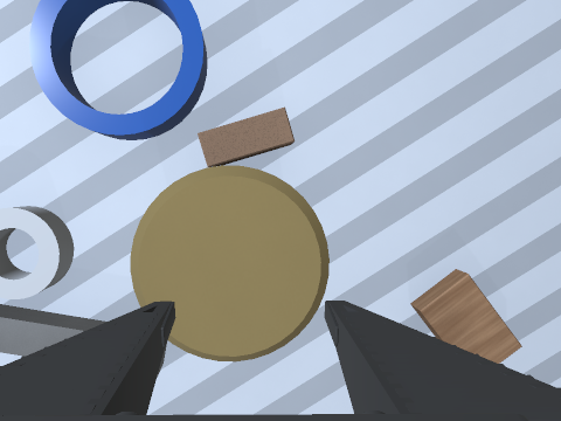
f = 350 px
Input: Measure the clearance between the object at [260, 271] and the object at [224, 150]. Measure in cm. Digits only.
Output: 0.7
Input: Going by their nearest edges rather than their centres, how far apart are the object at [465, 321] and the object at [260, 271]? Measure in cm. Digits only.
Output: 9.3
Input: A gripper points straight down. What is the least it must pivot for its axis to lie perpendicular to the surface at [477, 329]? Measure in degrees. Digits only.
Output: 0
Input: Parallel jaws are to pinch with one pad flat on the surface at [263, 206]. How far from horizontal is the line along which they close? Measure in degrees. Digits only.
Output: 90
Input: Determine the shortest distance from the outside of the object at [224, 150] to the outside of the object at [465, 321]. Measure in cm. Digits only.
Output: 13.6
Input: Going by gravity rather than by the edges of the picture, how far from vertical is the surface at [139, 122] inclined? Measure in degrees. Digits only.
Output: 90
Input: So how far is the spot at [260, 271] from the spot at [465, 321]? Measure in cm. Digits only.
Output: 17.7
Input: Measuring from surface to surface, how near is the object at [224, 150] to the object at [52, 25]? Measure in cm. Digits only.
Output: 1.6
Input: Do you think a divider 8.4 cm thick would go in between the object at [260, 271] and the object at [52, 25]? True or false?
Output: false
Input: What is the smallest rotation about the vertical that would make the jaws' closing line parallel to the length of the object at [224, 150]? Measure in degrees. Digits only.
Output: 16
